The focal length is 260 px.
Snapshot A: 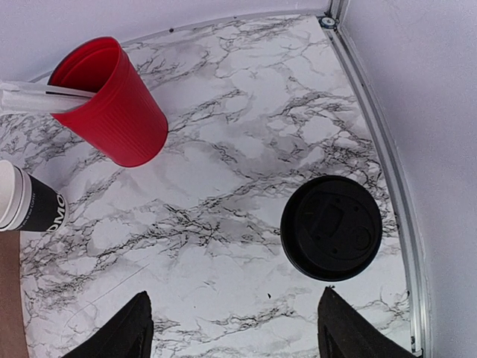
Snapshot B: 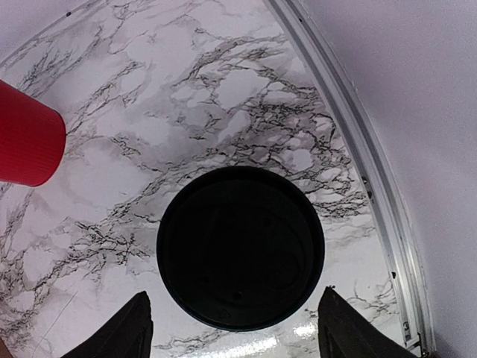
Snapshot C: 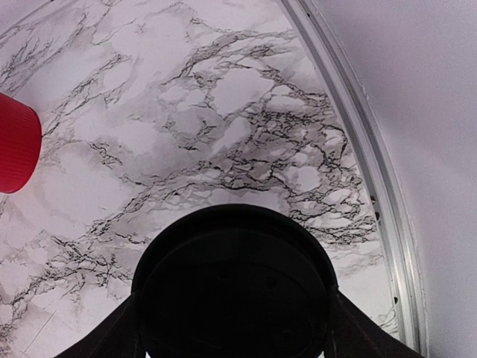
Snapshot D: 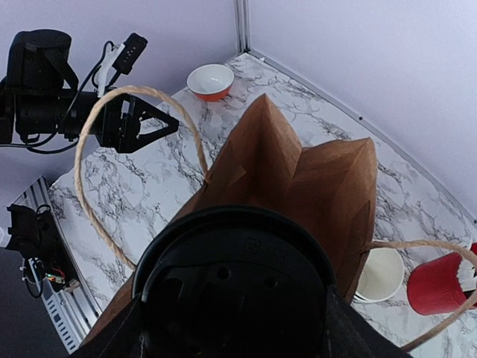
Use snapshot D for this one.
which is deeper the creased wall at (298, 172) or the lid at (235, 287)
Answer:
The creased wall, I'd say.
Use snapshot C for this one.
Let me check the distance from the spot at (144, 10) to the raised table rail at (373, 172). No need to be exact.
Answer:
0.31 m
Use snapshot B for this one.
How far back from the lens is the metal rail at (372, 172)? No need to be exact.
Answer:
Estimated at 0.26 m.
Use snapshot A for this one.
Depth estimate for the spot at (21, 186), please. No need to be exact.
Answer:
0.24 m from the camera.
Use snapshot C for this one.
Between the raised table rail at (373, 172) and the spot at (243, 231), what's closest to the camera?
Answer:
Closer: the spot at (243, 231)
